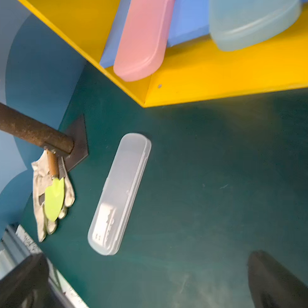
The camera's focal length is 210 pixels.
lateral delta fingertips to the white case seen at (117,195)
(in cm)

5.0 left

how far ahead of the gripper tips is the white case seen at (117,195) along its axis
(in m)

0.266

